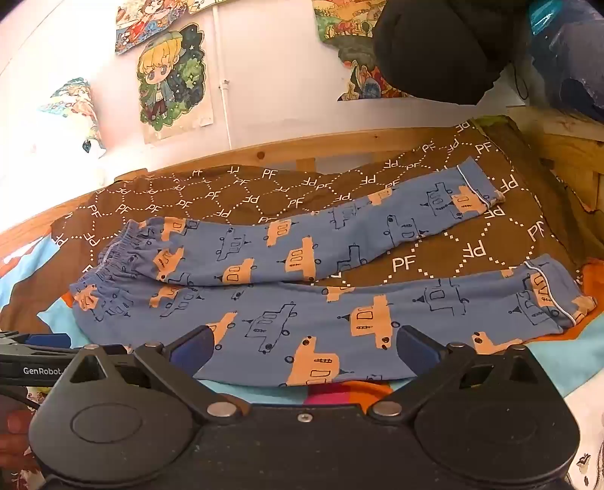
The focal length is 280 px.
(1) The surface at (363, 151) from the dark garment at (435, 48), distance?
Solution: Approx. 31.6 cm
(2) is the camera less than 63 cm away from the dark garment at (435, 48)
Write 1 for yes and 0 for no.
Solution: 1
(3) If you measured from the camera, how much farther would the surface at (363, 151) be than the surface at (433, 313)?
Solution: Approx. 37.0 cm
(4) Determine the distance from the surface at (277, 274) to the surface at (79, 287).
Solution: Approx. 31.2 cm
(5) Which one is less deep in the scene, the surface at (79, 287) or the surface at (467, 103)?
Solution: The surface at (79, 287)
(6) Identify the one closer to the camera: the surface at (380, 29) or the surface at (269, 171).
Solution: The surface at (380, 29)
